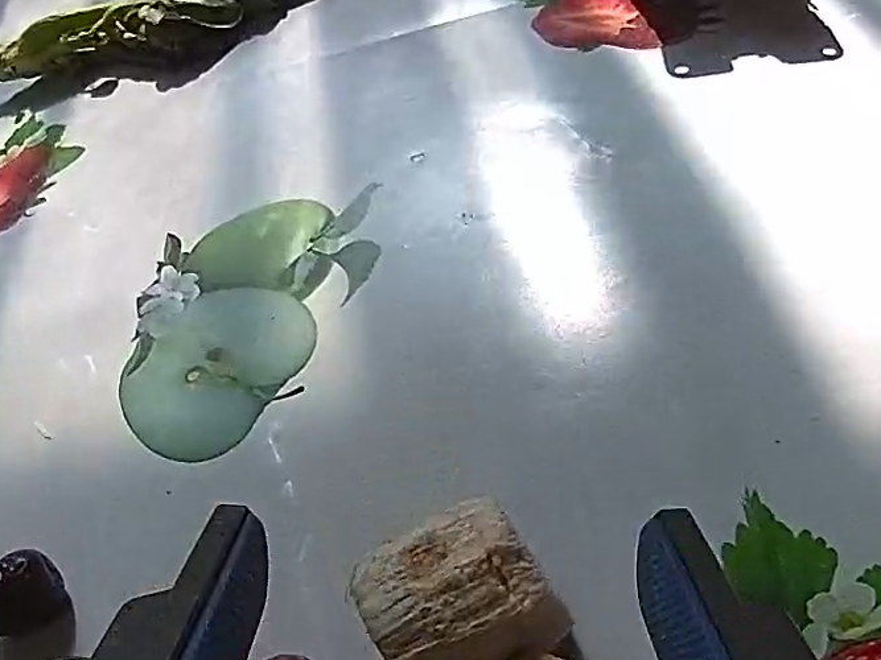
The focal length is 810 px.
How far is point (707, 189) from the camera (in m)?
0.202
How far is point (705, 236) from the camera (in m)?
0.192
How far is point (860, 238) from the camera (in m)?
0.179
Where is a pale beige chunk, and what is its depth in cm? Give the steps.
Pixel: (456, 599)
Edges: (377, 646), (532, 558)
Span in the image = √((532 - 377)² + (646 - 558)²) = 178 px
Physical span ≈ 2.8 cm
Distance from the camera = focal length × physical span / span in the image = 810 × 2.8 / 178 = 12.7 cm
